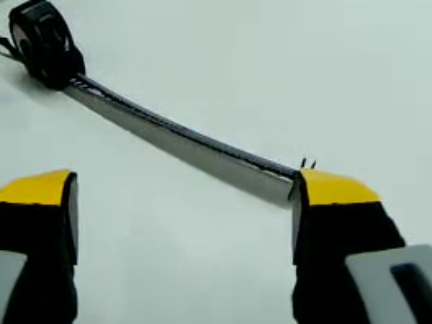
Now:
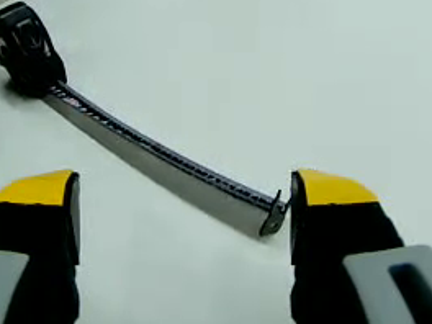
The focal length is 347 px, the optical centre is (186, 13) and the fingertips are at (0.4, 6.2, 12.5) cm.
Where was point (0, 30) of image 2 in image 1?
[21, 24]
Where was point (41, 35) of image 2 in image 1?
[62, 29]
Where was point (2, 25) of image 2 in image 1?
[23, 20]
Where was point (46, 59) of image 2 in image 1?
[66, 53]
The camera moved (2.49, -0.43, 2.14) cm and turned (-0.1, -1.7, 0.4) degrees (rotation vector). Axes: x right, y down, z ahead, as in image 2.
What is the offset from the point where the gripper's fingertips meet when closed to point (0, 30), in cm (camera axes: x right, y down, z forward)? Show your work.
Match in image 1: (21, 24)
Lens distortion: too large to triangulate
Depth ~ 30.6 cm
Right of the camera ~ -18.3 cm
Down from the camera ~ 1.6 cm
Offset = (right, down, depth) - fingertips = (-18.3, 1.6, 30.6) - (0.4, 6.2, 12.5) = (-18.7, -4.6, 18.1) cm
Between the fingers? no
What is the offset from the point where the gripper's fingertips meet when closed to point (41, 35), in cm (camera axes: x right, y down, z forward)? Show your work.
Match in image 1: (62, 29)
Lens distortion: too large to triangulate
Depth ~ 31.5 cm
Right of the camera ~ -14.1 cm
Down from the camera ~ 2.1 cm
Offset = (right, down, depth) - fingertips = (-14.1, 2.1, 31.5) - (0.4, 6.2, 12.5) = (-14.5, -4.1, 19.0) cm
Between the fingers? no
